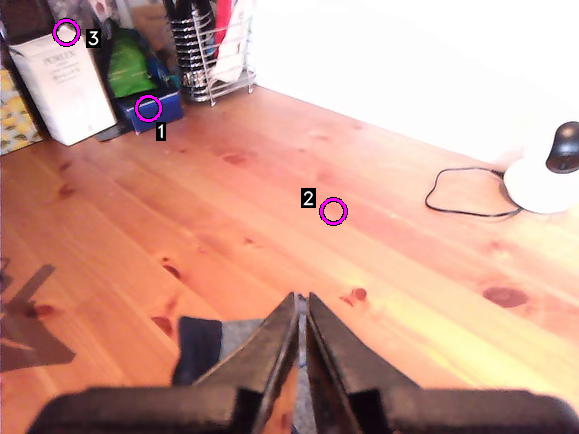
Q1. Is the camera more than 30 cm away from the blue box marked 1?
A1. yes

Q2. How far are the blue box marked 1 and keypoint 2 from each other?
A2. 39.3 cm

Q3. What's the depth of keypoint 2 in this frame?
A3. 52.2 cm

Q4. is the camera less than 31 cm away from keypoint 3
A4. no

